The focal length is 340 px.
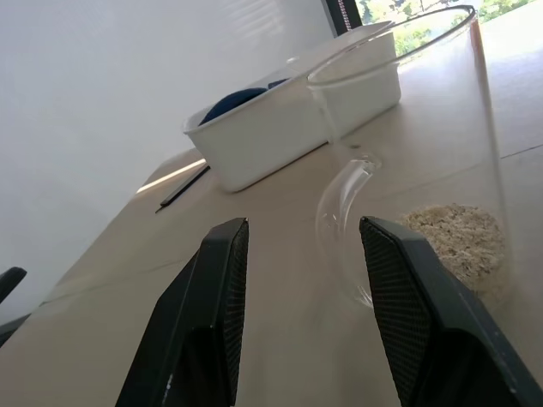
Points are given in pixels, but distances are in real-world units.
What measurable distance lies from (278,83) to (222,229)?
305 millimetres

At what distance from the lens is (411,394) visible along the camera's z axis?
0.067 meters

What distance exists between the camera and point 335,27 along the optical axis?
0.669 metres

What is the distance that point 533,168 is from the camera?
19.0 cm

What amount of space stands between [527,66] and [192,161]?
451mm

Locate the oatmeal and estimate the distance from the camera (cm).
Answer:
(452, 239), 15.2 cm

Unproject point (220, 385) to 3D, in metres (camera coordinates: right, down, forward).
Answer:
(-0.010, 0.035, 0.065)

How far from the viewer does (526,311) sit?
0.127m

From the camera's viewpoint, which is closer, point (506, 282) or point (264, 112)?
point (506, 282)

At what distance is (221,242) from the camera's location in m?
0.077

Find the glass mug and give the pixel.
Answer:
(409, 152)

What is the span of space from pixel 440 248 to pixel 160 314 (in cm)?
13.0

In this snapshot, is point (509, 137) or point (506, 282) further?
point (509, 137)

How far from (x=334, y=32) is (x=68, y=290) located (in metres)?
0.641

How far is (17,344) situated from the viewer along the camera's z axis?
0.314m

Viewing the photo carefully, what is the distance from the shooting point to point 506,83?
0.280 meters

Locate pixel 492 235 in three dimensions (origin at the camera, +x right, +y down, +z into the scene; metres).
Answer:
(0.096, 0.014, 0.145)

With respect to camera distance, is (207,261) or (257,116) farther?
(257,116)

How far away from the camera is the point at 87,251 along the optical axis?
1.446ft
